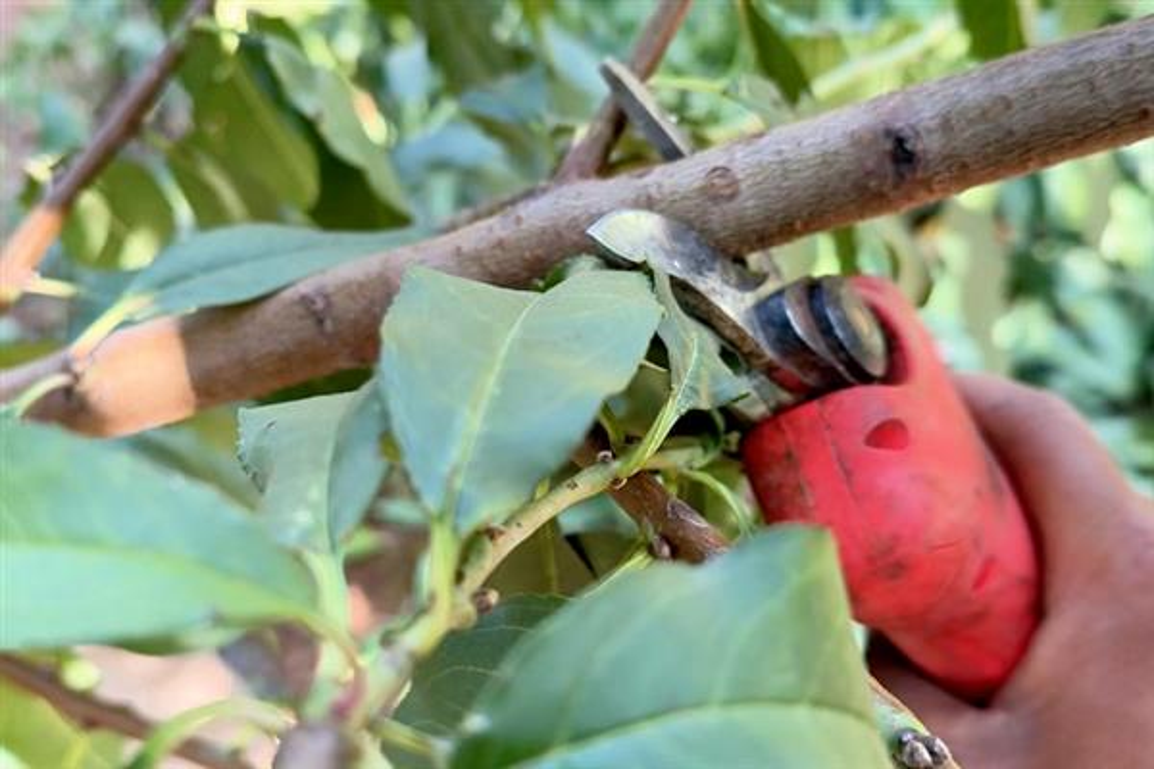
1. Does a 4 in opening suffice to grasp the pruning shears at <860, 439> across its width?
yes
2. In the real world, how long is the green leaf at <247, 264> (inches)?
I make the green leaf at <247, 264> about 3.9 in.
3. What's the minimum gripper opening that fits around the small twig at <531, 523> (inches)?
That'd be about 0.2 in.
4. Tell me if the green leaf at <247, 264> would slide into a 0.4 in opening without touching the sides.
no
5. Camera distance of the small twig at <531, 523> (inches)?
That's 19.3 in.
